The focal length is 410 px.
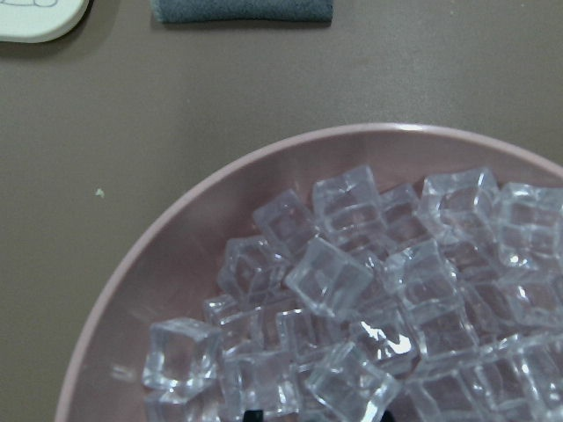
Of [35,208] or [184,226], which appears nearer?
[184,226]

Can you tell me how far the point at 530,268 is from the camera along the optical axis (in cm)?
14.6

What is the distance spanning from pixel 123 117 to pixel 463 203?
0.701 feet

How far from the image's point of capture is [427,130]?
0.453 ft

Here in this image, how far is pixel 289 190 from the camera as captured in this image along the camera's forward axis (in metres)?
0.161

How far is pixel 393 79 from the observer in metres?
0.258

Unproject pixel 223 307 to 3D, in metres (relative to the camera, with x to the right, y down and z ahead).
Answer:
(-0.025, 0.042, 0.174)

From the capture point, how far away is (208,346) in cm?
16.3

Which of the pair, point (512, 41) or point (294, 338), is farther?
point (512, 41)

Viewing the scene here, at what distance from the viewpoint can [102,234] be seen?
9.57 inches

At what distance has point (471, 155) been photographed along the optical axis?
0.141 m

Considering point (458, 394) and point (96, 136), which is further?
point (96, 136)

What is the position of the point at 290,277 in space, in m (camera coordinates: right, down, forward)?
(0.003, 0.028, 0.168)

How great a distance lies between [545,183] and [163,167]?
20.1 cm

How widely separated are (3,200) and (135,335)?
0.171 meters

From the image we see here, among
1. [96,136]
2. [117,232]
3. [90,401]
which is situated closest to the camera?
[90,401]

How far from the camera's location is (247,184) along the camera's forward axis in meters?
0.149

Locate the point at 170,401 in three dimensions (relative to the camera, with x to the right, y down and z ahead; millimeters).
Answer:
(-43, 73, 155)

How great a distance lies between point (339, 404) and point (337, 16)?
239 millimetres

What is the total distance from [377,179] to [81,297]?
0.591 feet

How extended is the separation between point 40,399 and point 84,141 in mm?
153

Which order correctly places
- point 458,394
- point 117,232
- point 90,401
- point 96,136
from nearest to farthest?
point 90,401
point 458,394
point 117,232
point 96,136

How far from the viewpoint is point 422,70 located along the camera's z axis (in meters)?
0.258
